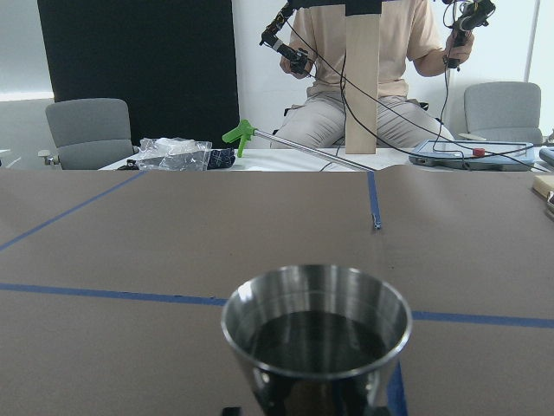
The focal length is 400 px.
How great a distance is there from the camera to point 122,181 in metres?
0.678

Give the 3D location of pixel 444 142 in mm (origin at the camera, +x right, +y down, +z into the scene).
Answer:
(501, -203, 1208)

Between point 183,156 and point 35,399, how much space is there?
0.831 meters

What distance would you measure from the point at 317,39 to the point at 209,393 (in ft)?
5.217

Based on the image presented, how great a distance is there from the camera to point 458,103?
7.763 ft

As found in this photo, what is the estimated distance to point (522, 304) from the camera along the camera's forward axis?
29.8 centimetres

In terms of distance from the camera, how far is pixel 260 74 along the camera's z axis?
7.949 ft

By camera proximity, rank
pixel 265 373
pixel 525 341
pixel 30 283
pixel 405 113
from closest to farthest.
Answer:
pixel 265 373, pixel 525 341, pixel 30 283, pixel 405 113

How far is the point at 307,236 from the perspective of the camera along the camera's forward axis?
0.432 m

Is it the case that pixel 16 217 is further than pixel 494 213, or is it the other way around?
pixel 16 217

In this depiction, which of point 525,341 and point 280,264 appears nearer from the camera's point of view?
point 525,341

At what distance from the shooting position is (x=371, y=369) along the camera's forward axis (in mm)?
95

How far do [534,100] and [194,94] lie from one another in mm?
1937

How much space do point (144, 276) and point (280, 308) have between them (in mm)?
271

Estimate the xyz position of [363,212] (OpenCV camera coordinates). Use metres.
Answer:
(0.104, 0.003, 0.491)

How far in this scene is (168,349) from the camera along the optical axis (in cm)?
27.0

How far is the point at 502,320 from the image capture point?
0.283 metres

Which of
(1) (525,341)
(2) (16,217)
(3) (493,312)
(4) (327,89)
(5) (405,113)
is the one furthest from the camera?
(4) (327,89)

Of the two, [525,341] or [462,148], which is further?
[462,148]

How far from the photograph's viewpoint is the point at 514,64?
2260mm

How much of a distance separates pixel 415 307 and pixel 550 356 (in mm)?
87

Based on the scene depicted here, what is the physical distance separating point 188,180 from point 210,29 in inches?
76.56

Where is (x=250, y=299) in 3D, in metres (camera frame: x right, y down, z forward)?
(-0.008, 0.026, 0.118)
